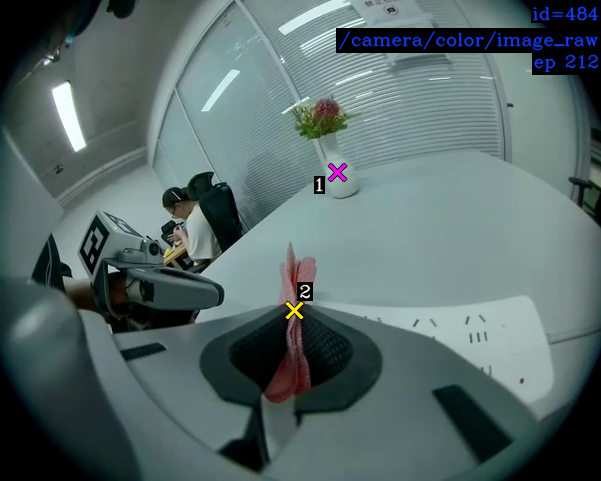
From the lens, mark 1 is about 40.6 cm away.
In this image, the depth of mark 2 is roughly 9.8 cm.
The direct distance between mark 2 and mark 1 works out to 41.8 cm.
